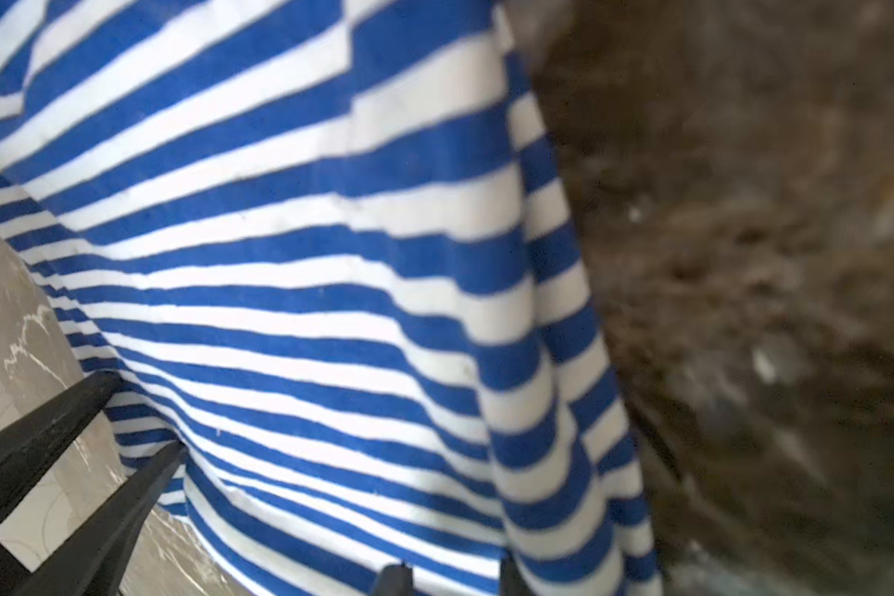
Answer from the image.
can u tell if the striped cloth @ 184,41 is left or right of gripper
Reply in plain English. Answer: With the gripper as reference, the striped cloth @ 184,41 sits to the left.
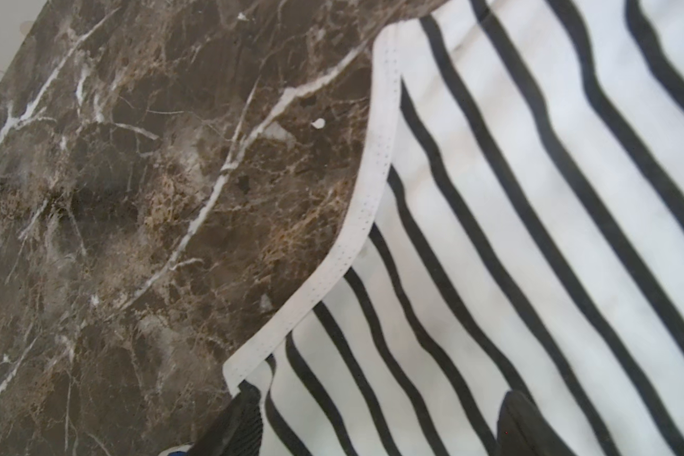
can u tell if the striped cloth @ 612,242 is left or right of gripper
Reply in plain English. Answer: With the gripper as reference, the striped cloth @ 612,242 sits to the right.
